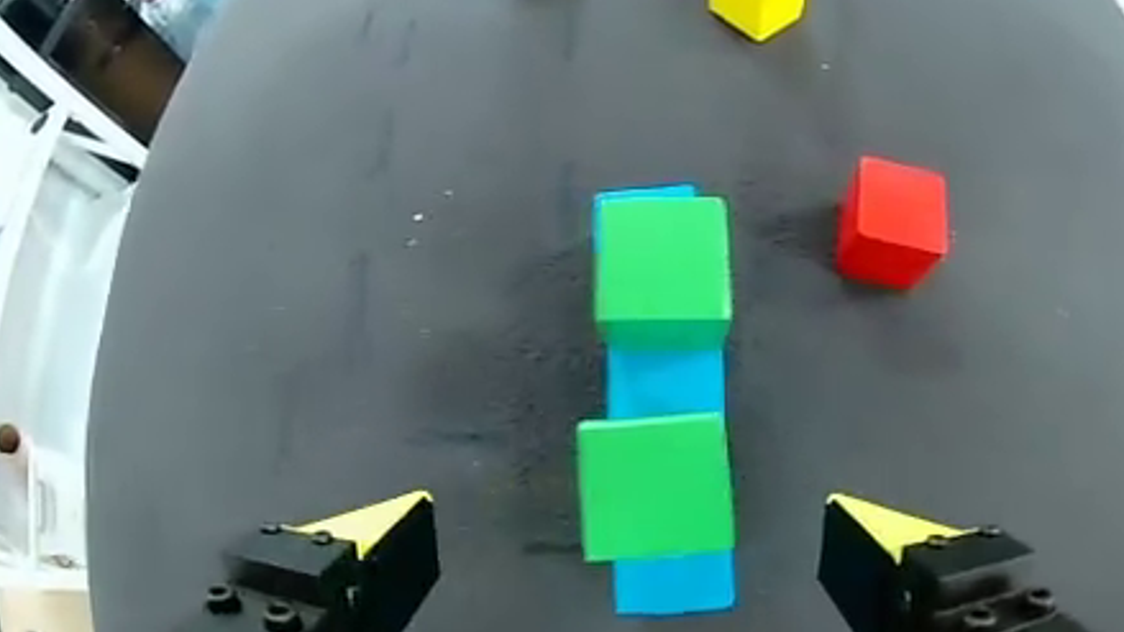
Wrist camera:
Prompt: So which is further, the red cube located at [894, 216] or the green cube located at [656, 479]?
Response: The red cube, by depth.

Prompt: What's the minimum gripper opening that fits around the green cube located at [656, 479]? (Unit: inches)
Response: 1.2 inches wide.

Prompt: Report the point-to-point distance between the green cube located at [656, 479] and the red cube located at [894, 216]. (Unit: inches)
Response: Close to 4.3 inches.

